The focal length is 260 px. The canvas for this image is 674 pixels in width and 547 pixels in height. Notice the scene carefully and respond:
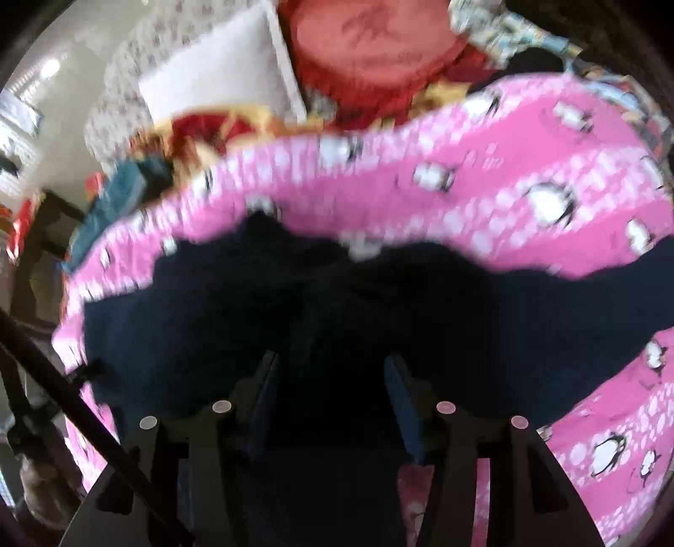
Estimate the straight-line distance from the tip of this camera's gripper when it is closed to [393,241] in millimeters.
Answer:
146

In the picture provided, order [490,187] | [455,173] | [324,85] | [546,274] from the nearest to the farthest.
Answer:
[546,274] → [490,187] → [455,173] → [324,85]

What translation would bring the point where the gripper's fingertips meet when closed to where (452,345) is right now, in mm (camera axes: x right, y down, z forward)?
(69, -4, 8)

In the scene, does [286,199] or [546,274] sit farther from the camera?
[286,199]

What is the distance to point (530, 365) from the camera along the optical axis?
0.120 metres

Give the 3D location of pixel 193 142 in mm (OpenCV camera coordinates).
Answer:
(-272, -290, 396)

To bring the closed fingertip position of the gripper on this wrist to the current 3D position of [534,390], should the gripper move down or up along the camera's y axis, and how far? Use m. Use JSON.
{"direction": "down", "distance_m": 0.024}

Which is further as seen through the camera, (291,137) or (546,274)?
(291,137)

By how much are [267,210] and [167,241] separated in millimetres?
202

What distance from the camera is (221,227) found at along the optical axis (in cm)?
27.7

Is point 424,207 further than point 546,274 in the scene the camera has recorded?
Yes

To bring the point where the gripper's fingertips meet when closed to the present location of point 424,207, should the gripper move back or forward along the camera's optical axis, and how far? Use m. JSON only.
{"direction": "forward", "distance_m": 0.109}

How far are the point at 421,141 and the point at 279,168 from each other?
0.165 metres

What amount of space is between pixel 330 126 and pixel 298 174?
241 mm

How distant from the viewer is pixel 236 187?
0.916 feet

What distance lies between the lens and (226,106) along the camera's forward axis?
0.357 metres

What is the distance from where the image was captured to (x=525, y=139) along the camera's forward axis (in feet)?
0.552

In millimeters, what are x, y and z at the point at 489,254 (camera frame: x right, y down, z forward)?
(138, -31, 196)

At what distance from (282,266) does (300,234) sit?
0.055 meters

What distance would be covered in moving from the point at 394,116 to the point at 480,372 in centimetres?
42.7

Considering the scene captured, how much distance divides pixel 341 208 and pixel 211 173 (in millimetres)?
182

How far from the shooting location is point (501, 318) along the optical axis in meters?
0.139

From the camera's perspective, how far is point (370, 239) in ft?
0.801

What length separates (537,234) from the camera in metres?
0.170

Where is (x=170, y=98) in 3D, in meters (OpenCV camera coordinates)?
(-0.372, -0.441, 0.381)

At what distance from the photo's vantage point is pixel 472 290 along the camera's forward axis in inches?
6.02

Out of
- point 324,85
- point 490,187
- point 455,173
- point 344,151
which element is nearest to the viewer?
point 490,187
